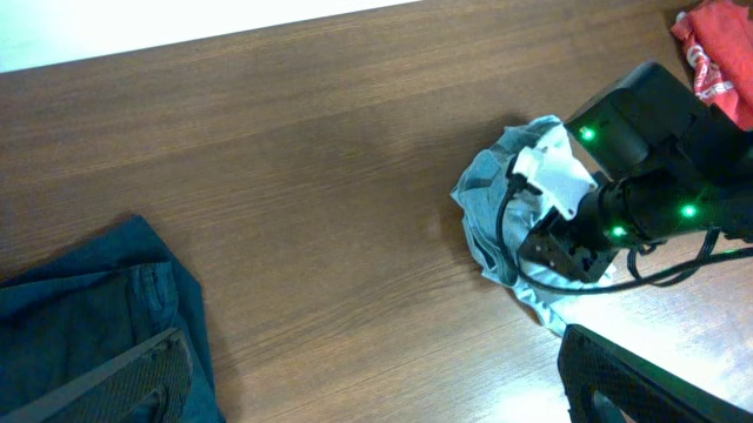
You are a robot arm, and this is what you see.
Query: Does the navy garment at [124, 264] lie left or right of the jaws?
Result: left
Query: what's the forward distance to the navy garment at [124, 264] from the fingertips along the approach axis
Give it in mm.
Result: 278 mm
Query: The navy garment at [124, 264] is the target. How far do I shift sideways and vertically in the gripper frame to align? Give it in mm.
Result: left by 280 mm, down by 164 mm
